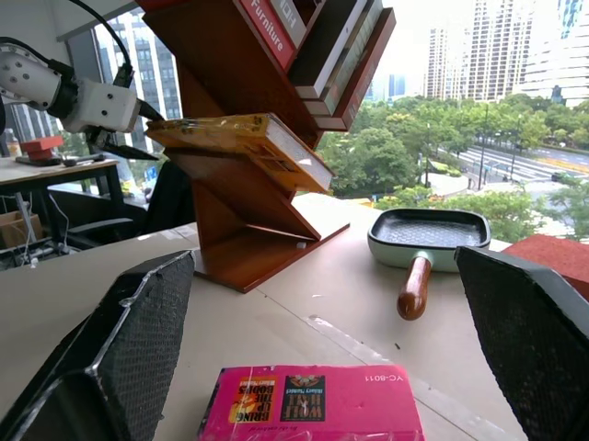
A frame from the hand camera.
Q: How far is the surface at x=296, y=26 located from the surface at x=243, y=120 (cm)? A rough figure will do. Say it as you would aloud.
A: sixteen centimetres
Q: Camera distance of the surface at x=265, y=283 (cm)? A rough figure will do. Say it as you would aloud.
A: forty-eight centimetres
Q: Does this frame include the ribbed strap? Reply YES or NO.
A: NO
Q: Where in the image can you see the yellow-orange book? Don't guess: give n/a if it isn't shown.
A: x=240, y=141
